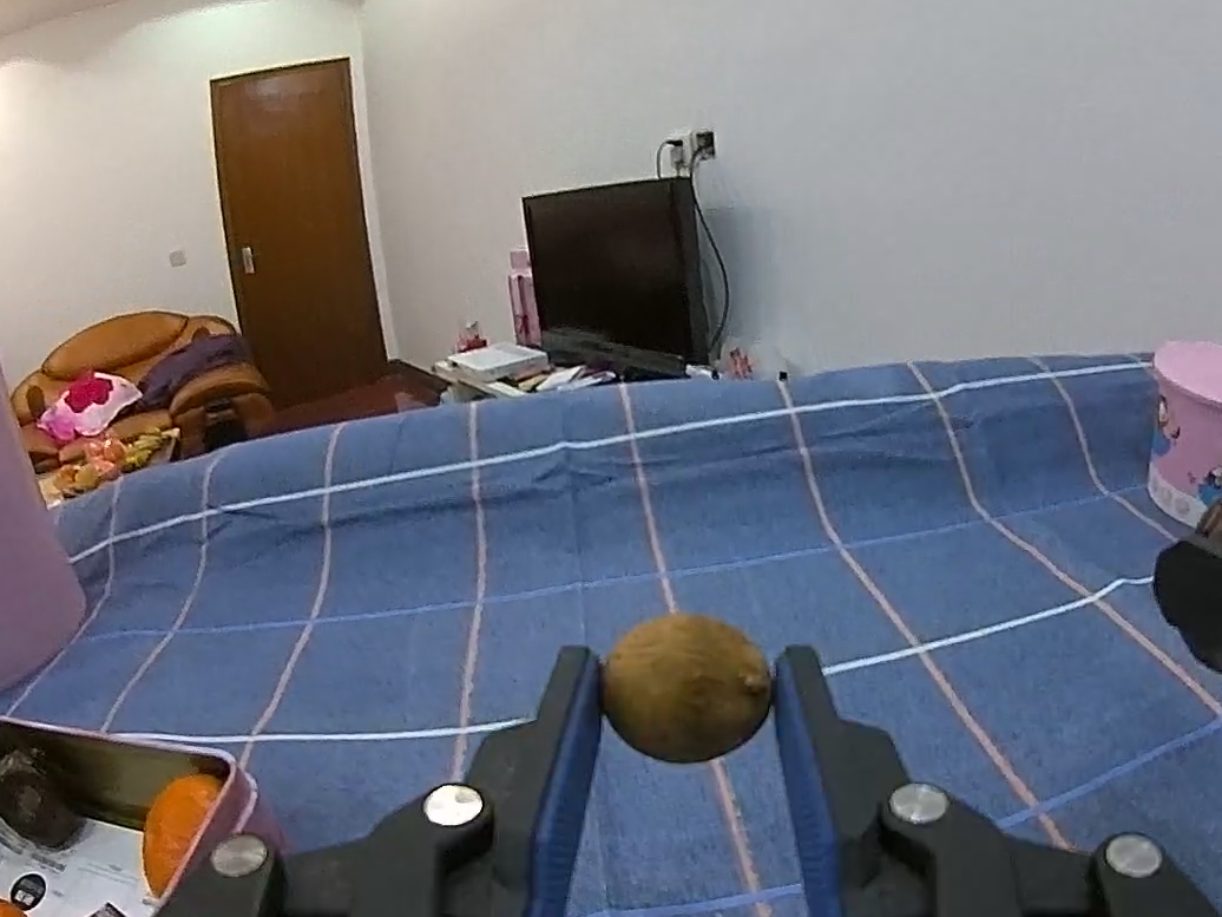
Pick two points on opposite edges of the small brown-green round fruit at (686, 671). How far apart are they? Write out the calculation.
Real size ≈ 2.5 cm
Opposite edges: (686, 614), (686, 762)
Apparent size = 762 − 614 = 148 px
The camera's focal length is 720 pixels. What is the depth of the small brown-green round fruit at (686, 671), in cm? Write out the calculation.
Depth = focal length × real size / apparent size = 720 × 2.5 / 148 = 12.2 cm
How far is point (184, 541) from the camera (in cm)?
36.5
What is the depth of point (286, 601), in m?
0.335
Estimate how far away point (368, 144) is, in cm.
369.6
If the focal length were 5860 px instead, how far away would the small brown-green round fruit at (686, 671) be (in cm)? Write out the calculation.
Depth = focal length × real size / apparent size = 5860 × 2.5 / 148 = 99.0 cm
